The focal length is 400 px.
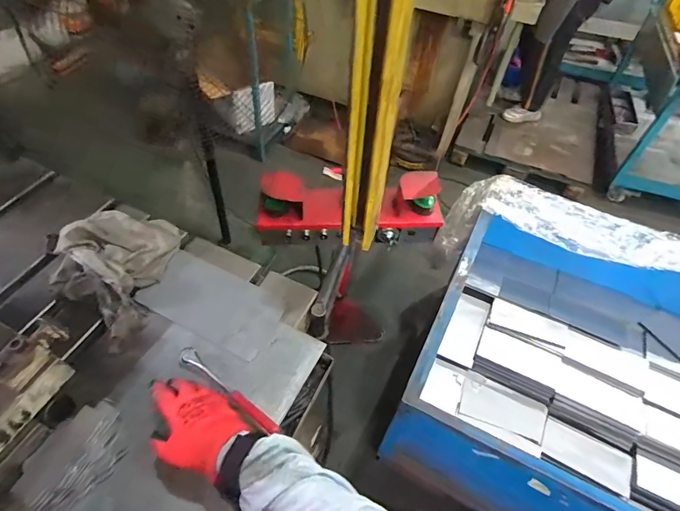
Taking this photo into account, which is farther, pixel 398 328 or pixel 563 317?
pixel 398 328

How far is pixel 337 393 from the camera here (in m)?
1.695

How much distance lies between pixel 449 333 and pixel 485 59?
4.751 ft

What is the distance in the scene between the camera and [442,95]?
7.688 ft

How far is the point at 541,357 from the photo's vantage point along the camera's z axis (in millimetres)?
1401

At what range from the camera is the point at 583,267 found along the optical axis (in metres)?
1.517

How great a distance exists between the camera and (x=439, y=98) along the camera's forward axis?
92.91 inches

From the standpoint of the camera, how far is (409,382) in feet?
3.380

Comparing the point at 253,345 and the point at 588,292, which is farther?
the point at 588,292

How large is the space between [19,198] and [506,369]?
4.765ft

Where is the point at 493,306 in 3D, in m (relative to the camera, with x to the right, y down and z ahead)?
(0.554, 0.185, 1.462)

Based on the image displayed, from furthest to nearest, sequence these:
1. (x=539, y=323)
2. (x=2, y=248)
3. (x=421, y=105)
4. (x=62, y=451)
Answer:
(x=421, y=105) > (x=539, y=323) > (x=2, y=248) > (x=62, y=451)

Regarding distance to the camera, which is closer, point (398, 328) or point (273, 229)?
point (273, 229)

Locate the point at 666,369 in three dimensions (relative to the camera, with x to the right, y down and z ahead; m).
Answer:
(1.120, 0.392, 1.392)

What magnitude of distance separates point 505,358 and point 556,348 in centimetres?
17.6

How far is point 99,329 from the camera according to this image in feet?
2.356

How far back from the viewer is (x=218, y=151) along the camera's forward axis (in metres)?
2.321

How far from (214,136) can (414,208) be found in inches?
62.23

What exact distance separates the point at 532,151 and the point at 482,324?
1561 mm

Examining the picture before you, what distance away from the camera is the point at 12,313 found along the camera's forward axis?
2.357ft

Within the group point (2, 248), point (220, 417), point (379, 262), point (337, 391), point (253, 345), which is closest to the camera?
point (220, 417)

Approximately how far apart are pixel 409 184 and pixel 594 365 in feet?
2.922

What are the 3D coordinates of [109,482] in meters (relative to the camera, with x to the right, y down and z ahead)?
(-0.320, 0.315, 0.563)
